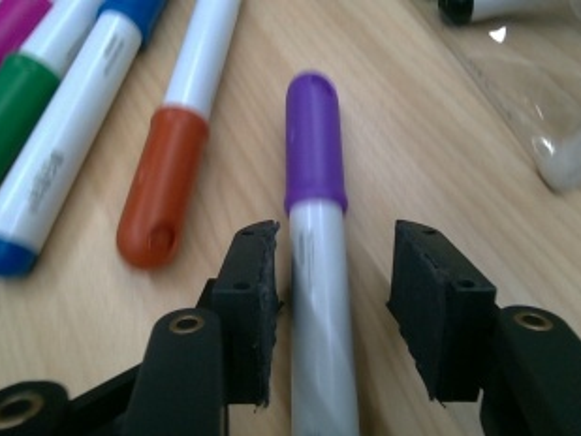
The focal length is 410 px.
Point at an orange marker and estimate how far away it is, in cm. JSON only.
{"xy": [153, 217], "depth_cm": 10.8}
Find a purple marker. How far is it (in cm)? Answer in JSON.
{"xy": [6, 27], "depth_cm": 13.2}
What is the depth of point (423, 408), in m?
0.100
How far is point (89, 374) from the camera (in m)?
0.104
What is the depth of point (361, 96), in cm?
14.0
